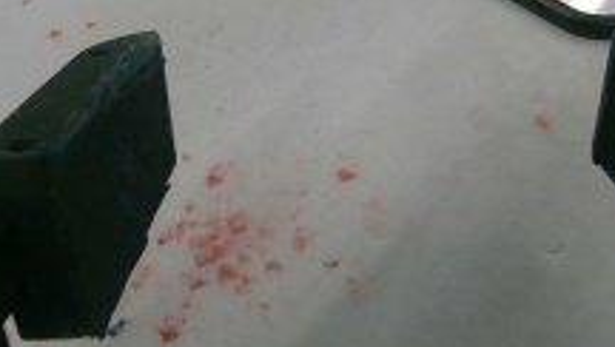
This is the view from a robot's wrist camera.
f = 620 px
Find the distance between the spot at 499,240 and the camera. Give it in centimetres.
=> 12.4 centimetres
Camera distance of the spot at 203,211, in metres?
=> 0.147 metres
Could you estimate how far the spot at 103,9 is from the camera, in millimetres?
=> 192 millimetres
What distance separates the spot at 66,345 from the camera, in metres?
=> 0.141 metres
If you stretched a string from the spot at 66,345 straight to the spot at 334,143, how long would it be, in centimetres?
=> 7.3 centimetres
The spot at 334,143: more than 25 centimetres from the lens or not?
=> nope
